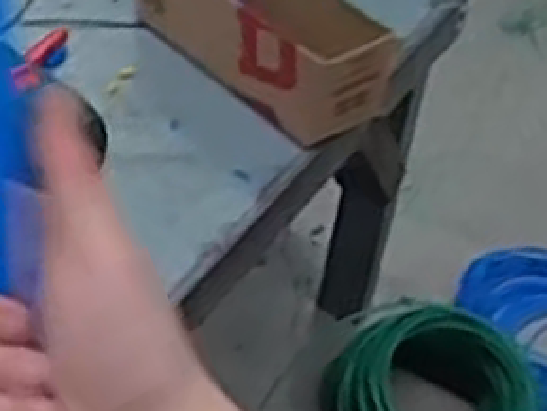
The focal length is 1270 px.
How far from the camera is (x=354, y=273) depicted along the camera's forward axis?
1.497 meters

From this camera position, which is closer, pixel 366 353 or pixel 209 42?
pixel 209 42

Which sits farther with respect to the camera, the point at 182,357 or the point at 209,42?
the point at 209,42

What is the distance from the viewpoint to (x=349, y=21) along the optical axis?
1117mm

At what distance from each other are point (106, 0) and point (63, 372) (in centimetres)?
76.2

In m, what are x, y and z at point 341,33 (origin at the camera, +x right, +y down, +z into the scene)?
(0.061, -0.153, 1.126)

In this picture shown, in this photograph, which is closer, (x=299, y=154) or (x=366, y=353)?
(x=299, y=154)

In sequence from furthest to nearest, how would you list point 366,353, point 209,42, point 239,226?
point 366,353 → point 209,42 → point 239,226

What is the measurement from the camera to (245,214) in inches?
37.85

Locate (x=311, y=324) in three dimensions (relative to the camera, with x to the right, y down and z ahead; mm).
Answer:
(46, 146, 1577)

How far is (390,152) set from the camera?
4.281ft

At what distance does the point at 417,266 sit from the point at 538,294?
0.156m

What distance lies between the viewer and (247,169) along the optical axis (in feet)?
3.305

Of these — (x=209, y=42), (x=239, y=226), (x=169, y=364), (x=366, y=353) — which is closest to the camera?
(x=169, y=364)

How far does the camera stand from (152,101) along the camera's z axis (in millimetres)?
1067

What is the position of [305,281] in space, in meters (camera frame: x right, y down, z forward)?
(0.041, 0.097, 1.650)

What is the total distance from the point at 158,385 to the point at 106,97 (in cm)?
64.8

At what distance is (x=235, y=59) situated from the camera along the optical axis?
3.410ft

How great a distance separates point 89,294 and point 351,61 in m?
0.575

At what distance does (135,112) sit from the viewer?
105.6 centimetres

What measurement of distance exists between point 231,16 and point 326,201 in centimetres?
67.9

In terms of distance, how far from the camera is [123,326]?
17.49 inches

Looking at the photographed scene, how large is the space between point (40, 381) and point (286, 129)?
1.999ft
